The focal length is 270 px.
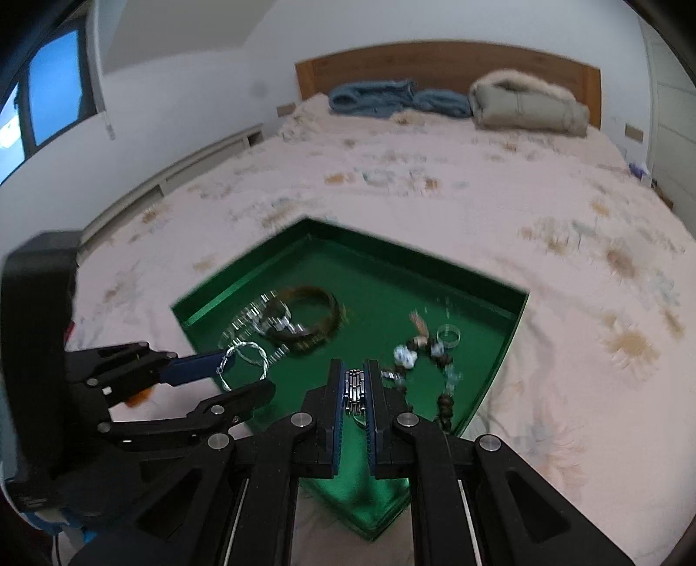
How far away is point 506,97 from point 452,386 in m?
1.138

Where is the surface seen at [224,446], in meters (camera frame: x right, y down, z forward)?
(-0.036, 0.042, 0.060)

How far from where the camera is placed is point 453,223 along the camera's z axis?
1.136 feet

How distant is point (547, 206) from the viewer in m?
0.356

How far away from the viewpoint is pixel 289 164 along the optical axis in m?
0.749

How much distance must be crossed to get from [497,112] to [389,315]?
3.342 ft

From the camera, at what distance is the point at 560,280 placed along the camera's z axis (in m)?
0.234

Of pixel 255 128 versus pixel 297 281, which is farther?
pixel 255 128

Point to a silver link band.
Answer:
(355, 388)

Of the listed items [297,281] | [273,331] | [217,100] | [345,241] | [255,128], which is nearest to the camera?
[273,331]

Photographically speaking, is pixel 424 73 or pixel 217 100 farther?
pixel 217 100

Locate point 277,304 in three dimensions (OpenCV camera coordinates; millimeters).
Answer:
(-78, 7, 266)

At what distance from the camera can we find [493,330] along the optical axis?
213 mm

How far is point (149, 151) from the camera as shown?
988mm

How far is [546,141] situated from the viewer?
69.7cm

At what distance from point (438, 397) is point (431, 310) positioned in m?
0.090

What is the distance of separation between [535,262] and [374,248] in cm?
19.4

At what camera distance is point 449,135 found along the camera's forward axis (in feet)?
2.578
